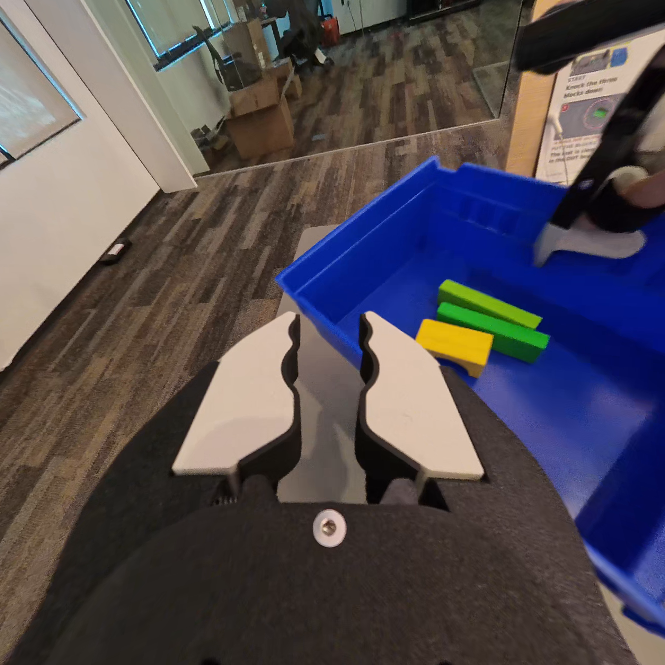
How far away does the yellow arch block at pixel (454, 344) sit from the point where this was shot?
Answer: 0.24 m
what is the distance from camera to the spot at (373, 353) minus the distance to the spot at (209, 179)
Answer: -2.80 m
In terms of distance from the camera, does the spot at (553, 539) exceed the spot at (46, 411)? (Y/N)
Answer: N
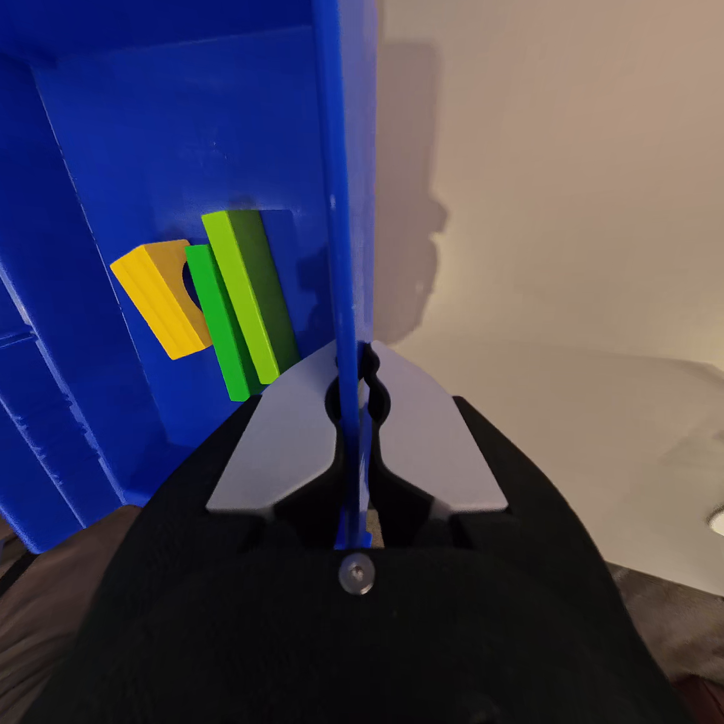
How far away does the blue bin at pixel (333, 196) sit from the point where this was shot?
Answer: 0.07 m
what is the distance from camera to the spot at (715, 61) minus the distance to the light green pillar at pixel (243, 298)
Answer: 0.05 m
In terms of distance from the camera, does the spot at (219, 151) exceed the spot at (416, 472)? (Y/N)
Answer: Y
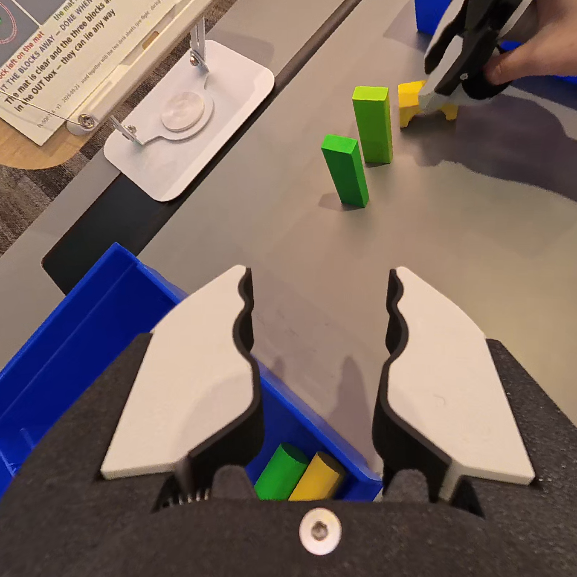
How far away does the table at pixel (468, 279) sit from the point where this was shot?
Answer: 0.31 m
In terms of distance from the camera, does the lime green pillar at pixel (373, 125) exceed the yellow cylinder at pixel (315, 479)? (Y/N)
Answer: Y
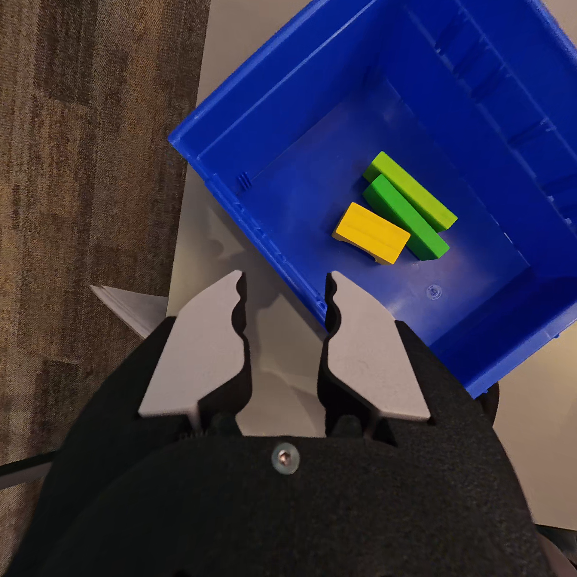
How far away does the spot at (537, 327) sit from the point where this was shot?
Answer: 0.20 m
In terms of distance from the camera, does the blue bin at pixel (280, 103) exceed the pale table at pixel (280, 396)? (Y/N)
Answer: N
